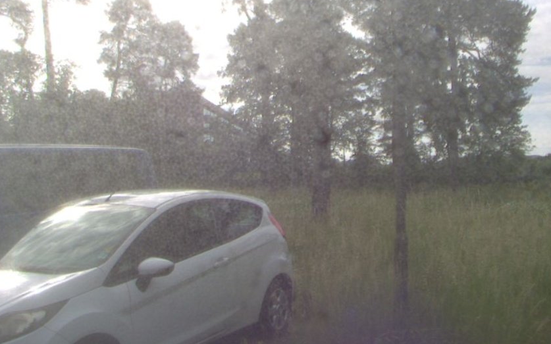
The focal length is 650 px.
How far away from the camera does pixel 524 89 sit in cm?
4560

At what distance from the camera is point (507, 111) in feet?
146

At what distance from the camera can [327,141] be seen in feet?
57.1

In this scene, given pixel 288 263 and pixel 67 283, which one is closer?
pixel 67 283

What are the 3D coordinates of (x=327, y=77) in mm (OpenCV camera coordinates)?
(1394, -2447, 17490)

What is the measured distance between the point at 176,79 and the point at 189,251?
63.5 meters

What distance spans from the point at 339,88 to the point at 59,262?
2343 inches

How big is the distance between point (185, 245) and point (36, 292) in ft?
5.83

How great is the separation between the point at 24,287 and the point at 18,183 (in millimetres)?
2553

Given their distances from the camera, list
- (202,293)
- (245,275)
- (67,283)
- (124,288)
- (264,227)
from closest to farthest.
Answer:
(67,283) → (124,288) → (202,293) → (245,275) → (264,227)

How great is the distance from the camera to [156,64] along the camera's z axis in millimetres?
66306

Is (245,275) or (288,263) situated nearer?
(245,275)

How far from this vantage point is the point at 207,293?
206 inches

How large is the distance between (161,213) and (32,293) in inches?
50.0

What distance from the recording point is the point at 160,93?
62.6 metres

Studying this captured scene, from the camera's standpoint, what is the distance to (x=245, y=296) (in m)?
5.77

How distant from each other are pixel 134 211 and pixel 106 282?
1.05 meters

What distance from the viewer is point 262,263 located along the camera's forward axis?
239 inches

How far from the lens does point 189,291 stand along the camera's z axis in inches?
198

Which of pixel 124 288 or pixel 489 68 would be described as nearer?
pixel 124 288

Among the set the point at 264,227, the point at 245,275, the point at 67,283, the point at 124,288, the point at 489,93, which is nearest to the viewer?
the point at 67,283

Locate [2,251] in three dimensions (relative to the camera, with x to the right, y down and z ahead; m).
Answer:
(-2.19, 0.61, 5.14)

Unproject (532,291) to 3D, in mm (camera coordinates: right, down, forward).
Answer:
(1964, 881, 4931)
